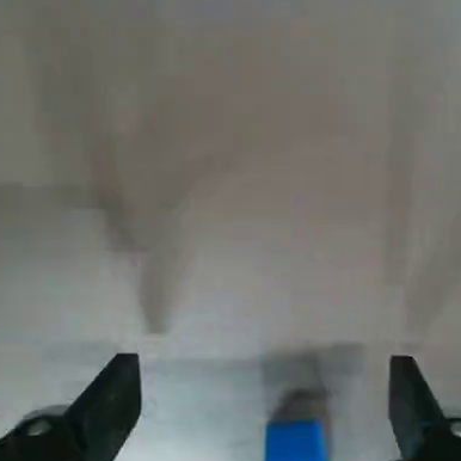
What's the distance to the blue magnetic cube from the camera position (cm)? -> 15.6 cm
Where is the blue magnetic cube left-right relative to the gripper fingers, and how far (cm)? -> right 0.9 cm
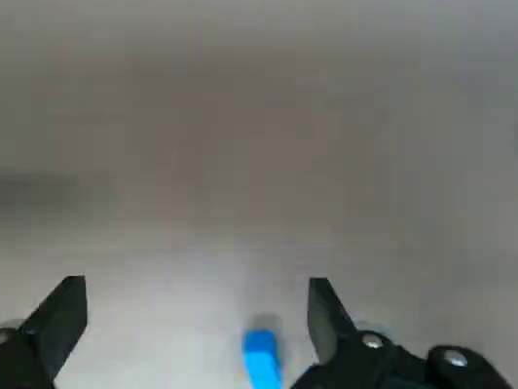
What's the distance to the small blue cube from the camera position (cm)? -> 26.6 cm
Where is the small blue cube left-right relative to the gripper fingers, and how far (cm)? -> right 3.5 cm
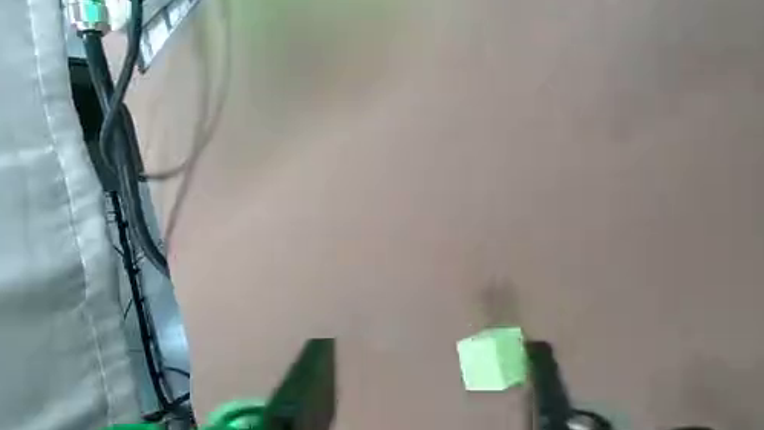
What's the distance to the green magnetic cube from the camera position (cm)? -> 22.3 cm
Where is the green magnetic cube left-right relative to the gripper fingers, and how far (cm)? -> right 1.9 cm
